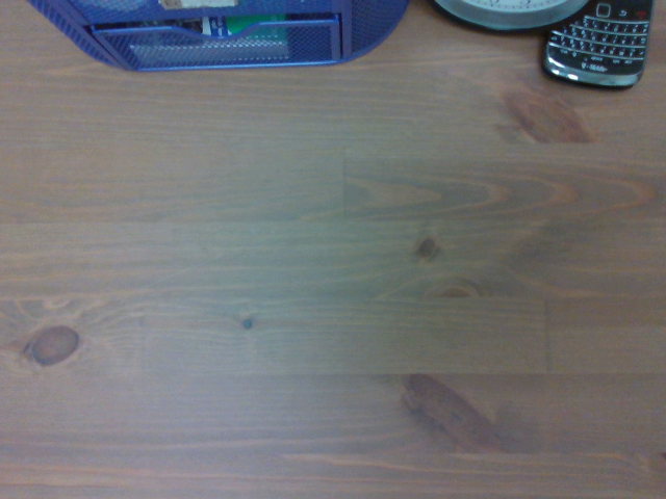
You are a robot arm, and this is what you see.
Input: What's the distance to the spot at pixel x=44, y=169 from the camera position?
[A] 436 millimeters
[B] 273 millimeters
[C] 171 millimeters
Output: A
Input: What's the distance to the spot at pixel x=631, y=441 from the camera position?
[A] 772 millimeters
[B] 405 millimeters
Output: B
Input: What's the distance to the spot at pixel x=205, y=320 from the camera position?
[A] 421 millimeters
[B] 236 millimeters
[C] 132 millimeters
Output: A
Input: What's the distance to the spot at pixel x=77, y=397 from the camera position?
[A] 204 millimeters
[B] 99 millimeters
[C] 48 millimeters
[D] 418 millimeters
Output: D
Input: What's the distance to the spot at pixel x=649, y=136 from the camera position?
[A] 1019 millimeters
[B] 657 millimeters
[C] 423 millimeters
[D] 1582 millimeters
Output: C
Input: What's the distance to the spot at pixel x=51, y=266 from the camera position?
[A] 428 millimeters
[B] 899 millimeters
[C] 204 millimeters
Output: A
